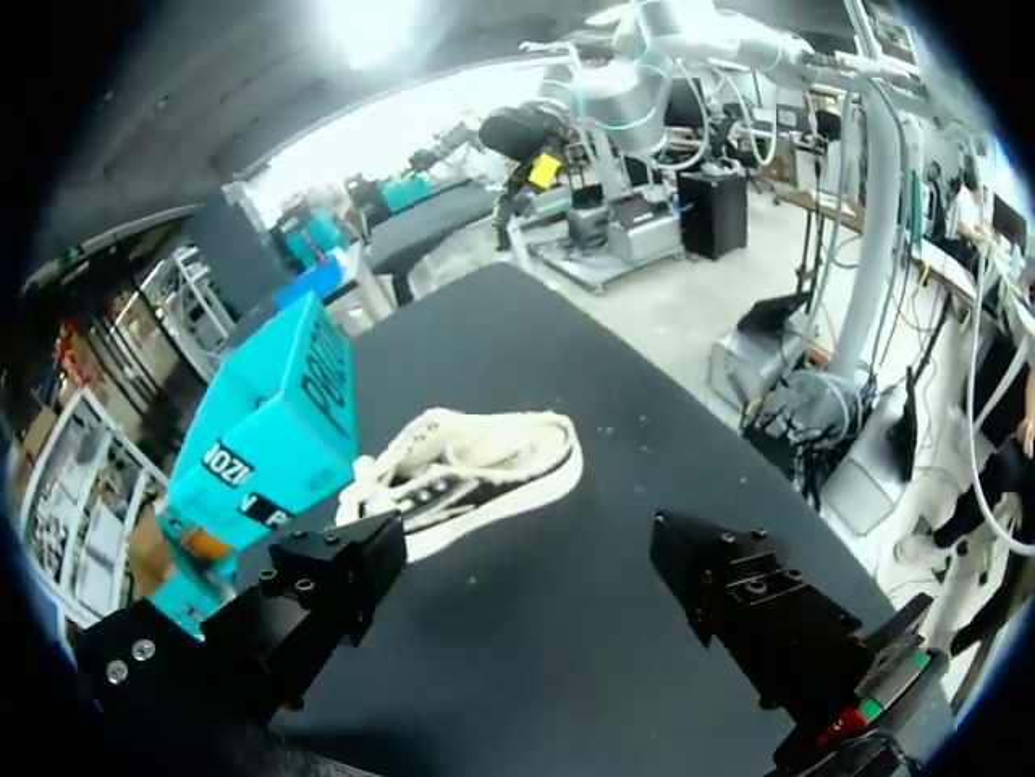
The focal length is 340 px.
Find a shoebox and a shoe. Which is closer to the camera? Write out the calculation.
Shoebox: pixel (270, 444), depth ≈ 30.9 cm
Shoe: pixel (458, 473), depth ≈ 24.9 cm
Compare the depths: 24.9 < 30.9
Answer: shoe
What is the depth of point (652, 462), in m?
0.308
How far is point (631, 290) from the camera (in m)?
1.836
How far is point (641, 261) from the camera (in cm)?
184.1
